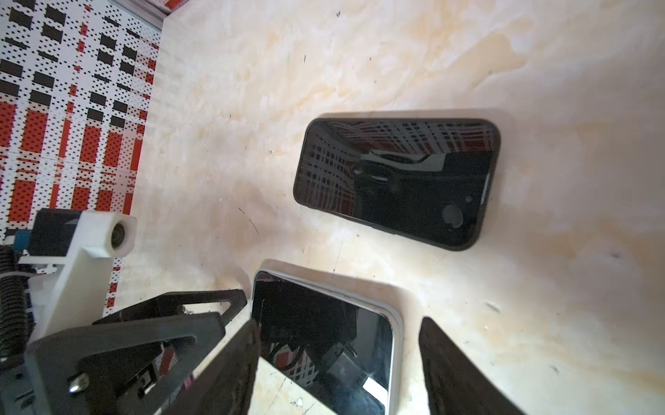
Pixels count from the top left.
1. left or right for the black phone @ (400, 175)
right
2. After going 0.051 m forward, am I still short of the black phone @ (400, 175)? (Y/N)
Y
3. Based on the wrist camera, what up or down move of the end effector aligns it with the black phone @ (400, 175)? I need it in m. Just the number. Use signs: + is up.
0.032
